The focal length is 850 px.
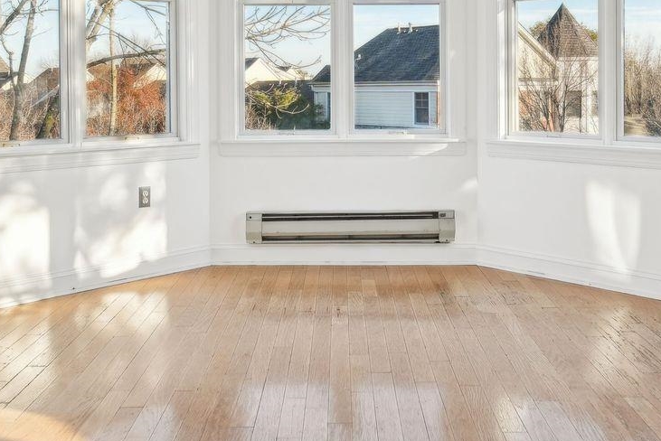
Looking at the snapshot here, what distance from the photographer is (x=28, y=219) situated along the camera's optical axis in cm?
461

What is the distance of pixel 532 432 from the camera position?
2903 mm

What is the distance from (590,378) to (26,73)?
10.6 feet

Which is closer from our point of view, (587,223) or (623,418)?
(623,418)

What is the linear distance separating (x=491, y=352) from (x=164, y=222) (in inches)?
91.4

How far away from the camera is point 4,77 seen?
4502mm

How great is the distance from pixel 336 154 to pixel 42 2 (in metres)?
1.98

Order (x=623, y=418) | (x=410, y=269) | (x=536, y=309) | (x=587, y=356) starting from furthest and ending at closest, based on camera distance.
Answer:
(x=410, y=269) > (x=536, y=309) > (x=587, y=356) > (x=623, y=418)

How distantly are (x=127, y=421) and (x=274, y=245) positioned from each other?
8.37 ft

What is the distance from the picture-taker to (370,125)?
550 cm

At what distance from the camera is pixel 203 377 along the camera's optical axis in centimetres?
348

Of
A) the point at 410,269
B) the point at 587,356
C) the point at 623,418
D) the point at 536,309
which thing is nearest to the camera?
the point at 623,418

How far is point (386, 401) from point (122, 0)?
9.77 ft

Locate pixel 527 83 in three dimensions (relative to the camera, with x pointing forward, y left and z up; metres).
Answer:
(5.18, -1.22, 0.85)

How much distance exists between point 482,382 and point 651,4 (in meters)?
2.45

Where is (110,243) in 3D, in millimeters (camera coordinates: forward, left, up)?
(5007, 1264, -114)

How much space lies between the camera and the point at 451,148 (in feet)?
17.7

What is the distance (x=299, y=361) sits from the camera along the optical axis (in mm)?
3668

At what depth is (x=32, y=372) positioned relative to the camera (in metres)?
3.56

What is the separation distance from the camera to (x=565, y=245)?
5033mm

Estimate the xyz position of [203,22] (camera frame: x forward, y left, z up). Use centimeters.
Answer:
(523, 79, 125)

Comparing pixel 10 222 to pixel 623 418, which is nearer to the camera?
pixel 623 418

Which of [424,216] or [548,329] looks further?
[424,216]
